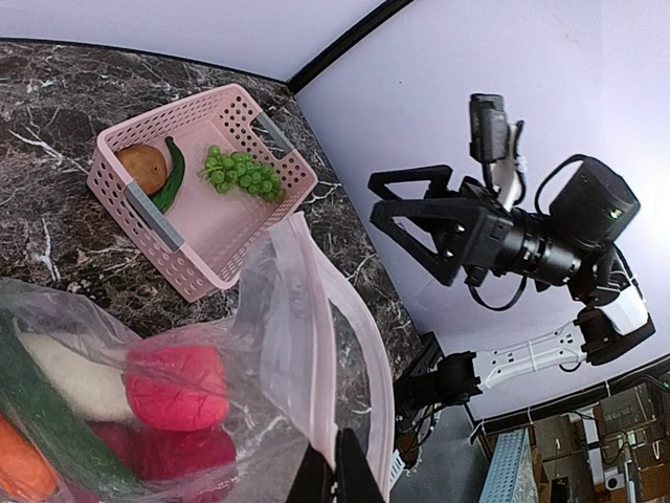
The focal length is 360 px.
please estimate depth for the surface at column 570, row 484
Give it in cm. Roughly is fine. Approx. 254 centimeters.
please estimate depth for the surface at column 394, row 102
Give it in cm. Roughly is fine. Approx. 77 centimeters.
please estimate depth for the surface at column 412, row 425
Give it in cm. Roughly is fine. Approx. 60 centimeters.
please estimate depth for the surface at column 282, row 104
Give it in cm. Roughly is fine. Approx. 77 centimeters.
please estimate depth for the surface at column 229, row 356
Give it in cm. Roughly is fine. Approx. 21 centimeters.
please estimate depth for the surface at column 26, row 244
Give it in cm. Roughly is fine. Approx. 27 centimeters.
